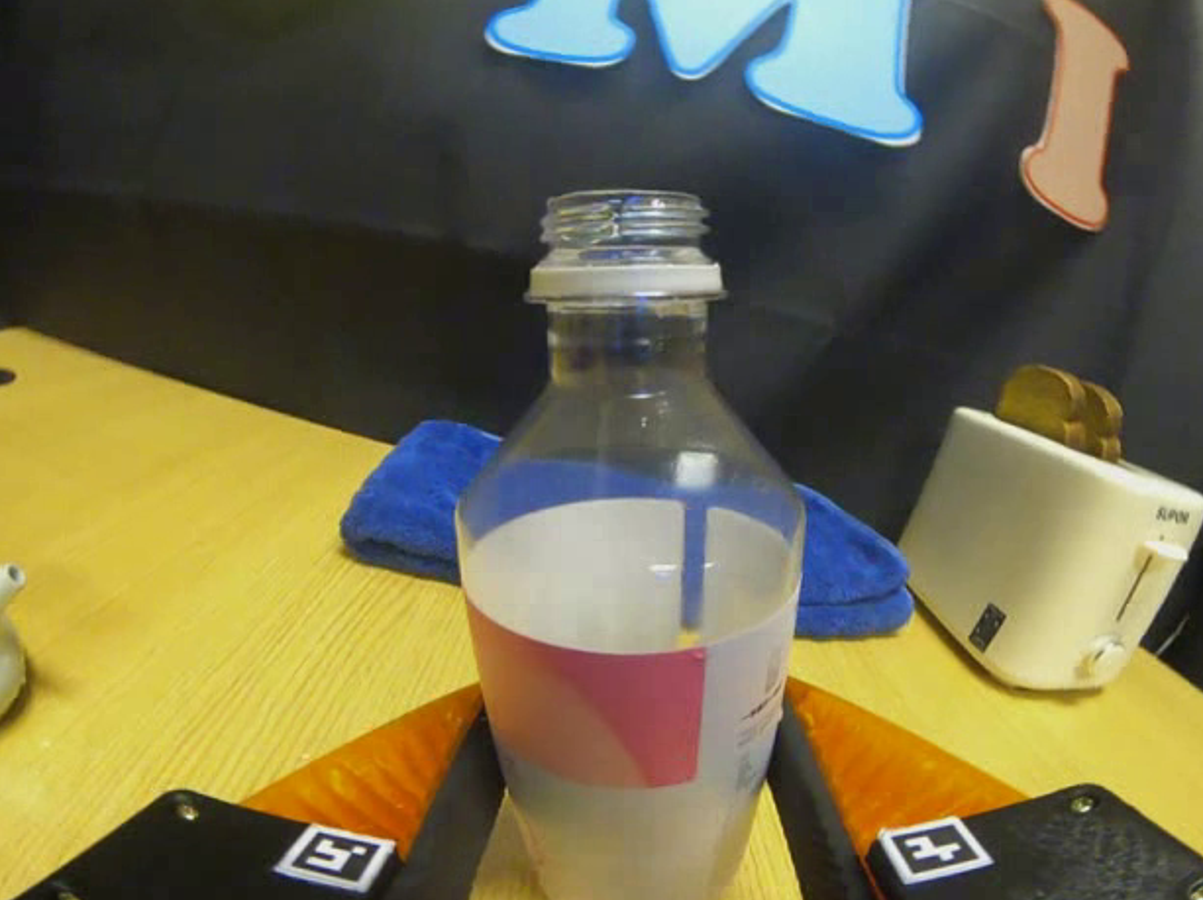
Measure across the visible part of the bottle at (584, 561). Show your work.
Physical size ≈ 5.4 cm
Opposite edges: (462, 561), (803, 561)
Size in pixels = 803 − 462 = 341 px
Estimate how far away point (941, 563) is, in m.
0.401
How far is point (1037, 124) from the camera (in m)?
0.455
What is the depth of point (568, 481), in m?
0.089
